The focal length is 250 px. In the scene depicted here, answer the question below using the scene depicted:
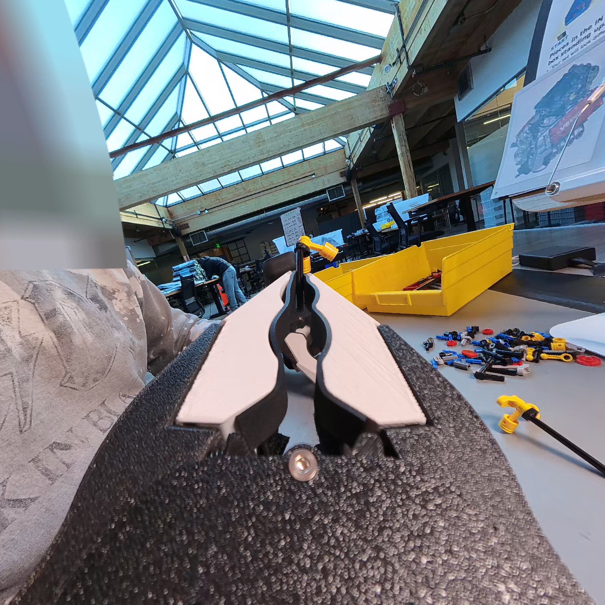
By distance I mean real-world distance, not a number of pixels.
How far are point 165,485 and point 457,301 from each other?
1.600ft

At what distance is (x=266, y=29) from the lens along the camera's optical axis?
4489 mm

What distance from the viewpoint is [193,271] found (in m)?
4.19

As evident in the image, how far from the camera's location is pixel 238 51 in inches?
194.56

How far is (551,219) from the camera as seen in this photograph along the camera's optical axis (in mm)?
4065

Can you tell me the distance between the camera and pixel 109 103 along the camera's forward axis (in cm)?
462.7

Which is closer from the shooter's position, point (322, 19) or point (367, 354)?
point (367, 354)

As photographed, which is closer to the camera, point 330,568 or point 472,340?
point 330,568

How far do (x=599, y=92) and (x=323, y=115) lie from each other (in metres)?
5.67

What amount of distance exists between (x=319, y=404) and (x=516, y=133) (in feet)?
1.38

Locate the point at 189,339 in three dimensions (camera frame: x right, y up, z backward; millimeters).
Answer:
(-212, -70, -479)

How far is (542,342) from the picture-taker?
0.28 metres

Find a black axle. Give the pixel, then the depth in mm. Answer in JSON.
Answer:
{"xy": [560, 437], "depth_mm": 167}

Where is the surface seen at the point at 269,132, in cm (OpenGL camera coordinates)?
(-63.3, 326.2, -488.0)

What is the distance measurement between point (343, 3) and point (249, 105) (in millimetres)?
2087

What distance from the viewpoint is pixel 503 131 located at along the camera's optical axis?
14.489 ft

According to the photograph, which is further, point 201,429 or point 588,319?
point 588,319

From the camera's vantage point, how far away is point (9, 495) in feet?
0.58
